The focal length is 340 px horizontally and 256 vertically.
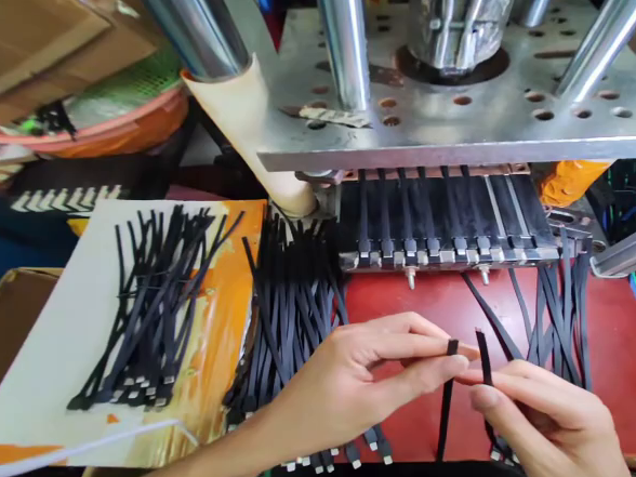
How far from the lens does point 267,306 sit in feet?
1.310

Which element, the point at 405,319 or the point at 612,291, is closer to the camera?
the point at 405,319

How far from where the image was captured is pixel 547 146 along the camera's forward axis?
0.634 feet

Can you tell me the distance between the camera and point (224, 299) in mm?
421

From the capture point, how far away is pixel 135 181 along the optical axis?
621 mm

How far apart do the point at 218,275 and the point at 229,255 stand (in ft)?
0.116

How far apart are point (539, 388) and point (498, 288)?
0.669 feet

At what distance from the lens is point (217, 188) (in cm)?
97.7

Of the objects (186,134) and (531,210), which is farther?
(186,134)

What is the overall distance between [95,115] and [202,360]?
0.547 m

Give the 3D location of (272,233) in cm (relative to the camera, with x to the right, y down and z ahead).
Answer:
(-5.6, -0.9, 46.6)

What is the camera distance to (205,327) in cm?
40.5

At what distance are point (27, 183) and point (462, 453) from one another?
32.65 inches

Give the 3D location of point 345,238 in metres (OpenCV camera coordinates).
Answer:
(0.029, 0.000, 0.335)

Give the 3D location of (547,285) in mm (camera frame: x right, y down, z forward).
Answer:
(269, 73, 356)

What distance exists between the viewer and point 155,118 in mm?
637

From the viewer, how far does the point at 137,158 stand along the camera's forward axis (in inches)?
26.68

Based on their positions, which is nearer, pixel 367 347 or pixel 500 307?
pixel 367 347

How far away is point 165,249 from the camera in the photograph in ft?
1.559

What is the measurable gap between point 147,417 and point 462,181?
0.452 m

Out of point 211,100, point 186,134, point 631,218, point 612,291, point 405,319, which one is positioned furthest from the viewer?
point 186,134

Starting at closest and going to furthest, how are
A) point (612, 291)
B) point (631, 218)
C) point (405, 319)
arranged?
point (405, 319), point (612, 291), point (631, 218)

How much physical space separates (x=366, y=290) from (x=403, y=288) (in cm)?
4.4
